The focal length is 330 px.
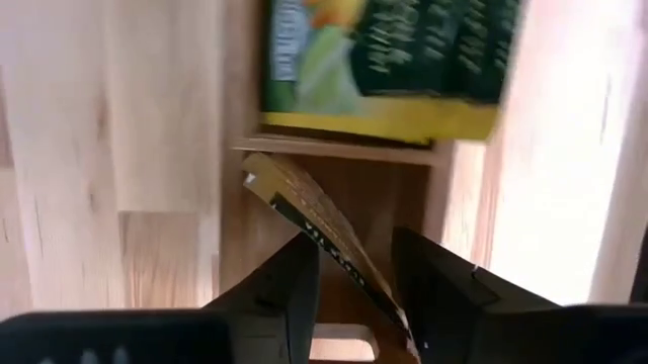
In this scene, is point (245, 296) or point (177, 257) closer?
point (245, 296)

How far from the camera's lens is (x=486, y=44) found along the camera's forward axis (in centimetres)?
9.1

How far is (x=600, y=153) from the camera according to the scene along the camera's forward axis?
167 mm

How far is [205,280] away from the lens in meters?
0.165

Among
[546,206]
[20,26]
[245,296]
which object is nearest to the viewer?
[245,296]

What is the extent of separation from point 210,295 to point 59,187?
0.086 m

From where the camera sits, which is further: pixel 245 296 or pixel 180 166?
pixel 180 166

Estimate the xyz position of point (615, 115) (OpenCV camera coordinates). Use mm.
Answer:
(143, -34, 163)

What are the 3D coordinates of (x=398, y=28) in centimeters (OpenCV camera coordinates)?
(2.0, -4.5, 9.6)

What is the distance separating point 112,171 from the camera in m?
0.152

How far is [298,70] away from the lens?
113 mm

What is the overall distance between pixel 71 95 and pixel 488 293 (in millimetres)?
177

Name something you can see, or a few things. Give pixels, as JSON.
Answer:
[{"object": "yellow-edged dark tea sachet", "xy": [304, 217]}]

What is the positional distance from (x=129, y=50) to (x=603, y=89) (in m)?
0.223

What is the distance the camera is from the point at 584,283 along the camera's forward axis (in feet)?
0.591

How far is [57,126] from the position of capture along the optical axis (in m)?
0.146

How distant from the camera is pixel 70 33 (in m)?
0.140
